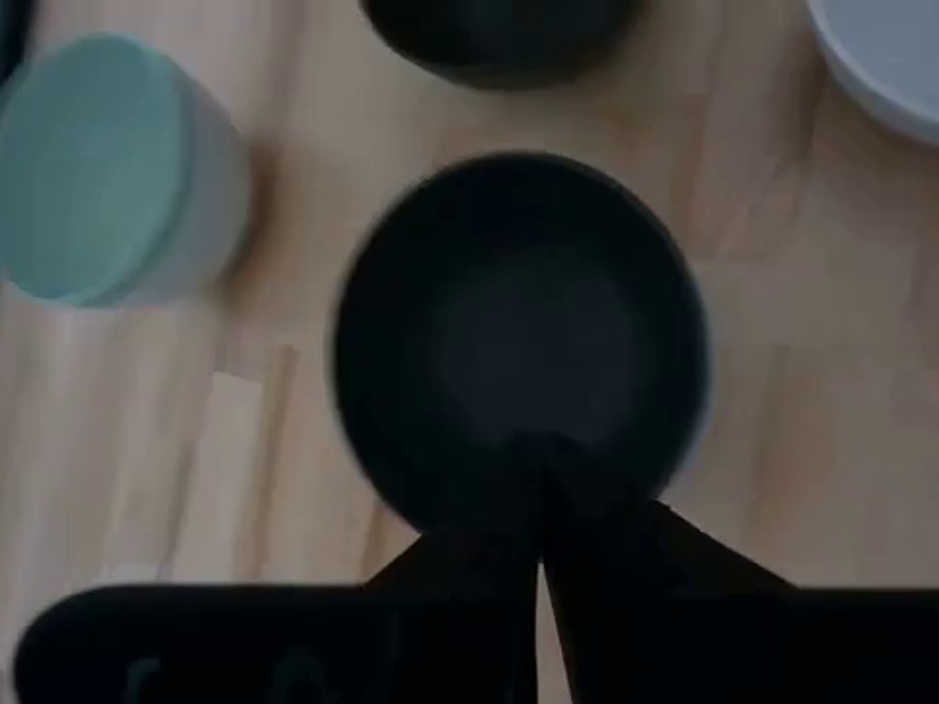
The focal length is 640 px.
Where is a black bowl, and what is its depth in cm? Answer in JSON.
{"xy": [488, 42], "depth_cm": 31.9}
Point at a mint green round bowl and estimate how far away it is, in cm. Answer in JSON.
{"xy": [110, 196], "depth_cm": 39.2}
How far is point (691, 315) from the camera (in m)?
0.219
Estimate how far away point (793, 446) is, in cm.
27.7
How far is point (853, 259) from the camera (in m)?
0.273
